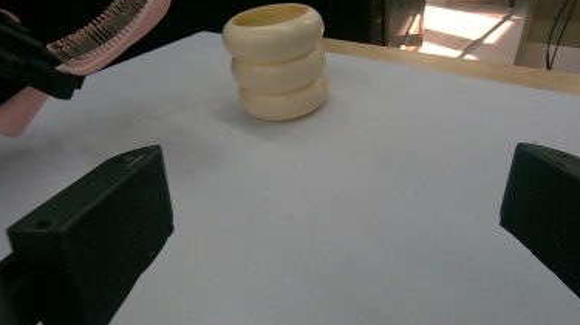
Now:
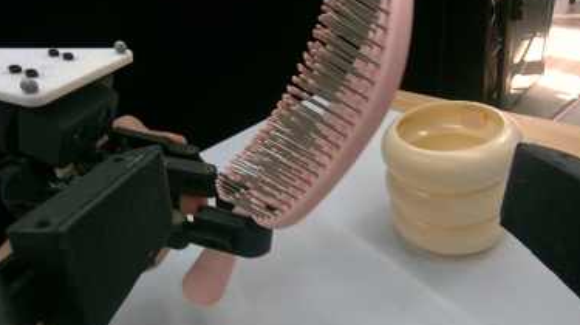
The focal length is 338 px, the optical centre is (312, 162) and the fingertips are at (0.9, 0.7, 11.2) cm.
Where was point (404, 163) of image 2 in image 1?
[237, 41]
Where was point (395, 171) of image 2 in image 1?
[234, 53]
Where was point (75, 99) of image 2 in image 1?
out of view
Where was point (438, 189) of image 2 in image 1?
[262, 59]
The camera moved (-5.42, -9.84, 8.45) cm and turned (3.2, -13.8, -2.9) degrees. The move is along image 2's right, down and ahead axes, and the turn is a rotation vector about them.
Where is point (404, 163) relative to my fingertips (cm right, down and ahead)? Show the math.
Match in image 1: (237, 41)
Lens distortion: small
Without the rotation = (237, 41) rotated by (-3.2, 13.8, 2.9) degrees = (326, 63)
Parallax in y = 63 − 163 = -100 px
Pixels from centre = 63 − 162 = -99 px
Depth = (focal length × move down − pixels from centre × move ahead) / parallax = (338 × (-9.84) − (-99) × 8.45) / (-100) = (-3325.92 − (-836.55)) / (-100) = -2489.37 / (-100) = 24.9 cm
Right of the camera = (x − centre x) × depth / focal length = (404 − 312) × 24.9 / 338 = 6.8 cm
Down from the camera = (y − centre y) × depth / focal length = (163 − 162) × 24.9 / 338 = 0.1 cm
Offset = (right, down, depth) − fingertips = (6.8, 0.1, 24.9) − (0.9, 0.7, 11.2) = (5.9, -0.6, 13.7) cm
Would closing now pinch that exact spot? no
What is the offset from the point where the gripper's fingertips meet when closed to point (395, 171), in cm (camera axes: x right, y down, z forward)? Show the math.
Match in image 1: (234, 53)
Lens distortion: small
Without the rotation = (234, 53) rotated by (-3.2, 13.8, 2.9) degrees = (322, 74)
Parallax in y = 74 − 171 = -97 px
Pixels from centre = 74 − 162 = -88 px
Depth = (focal length × move down − pixels from centre × move ahead) / parallax = (338 × (-9.84) − (-88) × 8.45) / (-97) = (-3325.92 − (-743.6)) / (-97) = -2582.32 / (-97) = 26.6 cm
Right of the camera = (x − centre x) × depth / focal length = (395 − 312) × 26.6 / 338 = 6.5 cm
Down from the camera = (y − centre y) × depth / focal length = (171 − 162) × 26.6 / 338 = 0.7 cm
Offset = (right, down, depth) − fingertips = (6.5, 0.7, 26.6) − (0.9, 0.7, 11.2) = (5.6, 0.0, 15.4) cm
Would closing now pinch that exact spot? no
